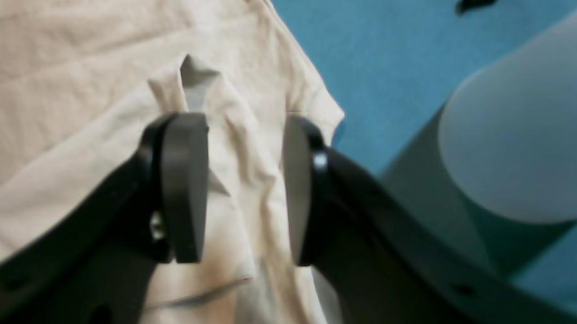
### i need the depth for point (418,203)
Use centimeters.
Its depth is about 19.1 cm.

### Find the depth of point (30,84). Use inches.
It's roughly 8.7 in from the lens.

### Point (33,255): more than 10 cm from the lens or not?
no

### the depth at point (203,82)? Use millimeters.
Somewhere near 210 mm.

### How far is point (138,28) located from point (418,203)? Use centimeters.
Roughly 20.2 cm.

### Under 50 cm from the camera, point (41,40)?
yes

